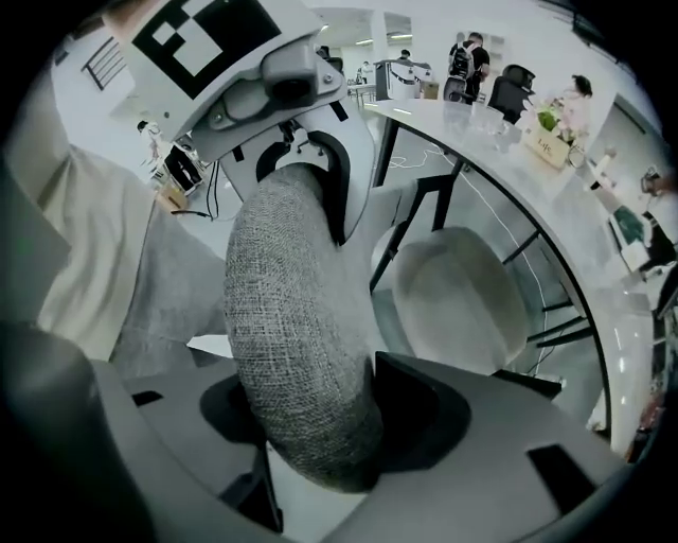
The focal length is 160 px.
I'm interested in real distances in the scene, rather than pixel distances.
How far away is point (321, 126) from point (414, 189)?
0.994 feet

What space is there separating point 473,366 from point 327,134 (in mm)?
537

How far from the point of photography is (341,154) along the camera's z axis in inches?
4.14

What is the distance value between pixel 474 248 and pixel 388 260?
30.3 cm

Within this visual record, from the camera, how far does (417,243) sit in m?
0.47

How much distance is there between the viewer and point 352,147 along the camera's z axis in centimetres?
10.1

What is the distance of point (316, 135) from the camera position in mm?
97

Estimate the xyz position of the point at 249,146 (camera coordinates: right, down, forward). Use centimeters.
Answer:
(-6.1, -8.9, 8.7)

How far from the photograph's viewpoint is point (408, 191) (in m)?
0.31

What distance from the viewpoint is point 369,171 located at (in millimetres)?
113

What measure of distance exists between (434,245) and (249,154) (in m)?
0.52

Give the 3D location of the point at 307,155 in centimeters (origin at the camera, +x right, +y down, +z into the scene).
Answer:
(-33.3, -142.1, 165.4)

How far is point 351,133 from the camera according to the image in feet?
0.31

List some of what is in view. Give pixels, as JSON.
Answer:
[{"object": "curved white table", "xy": [509, 160]}, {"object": "pale shell seat", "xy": [461, 292]}]

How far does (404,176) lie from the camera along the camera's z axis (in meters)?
1.26
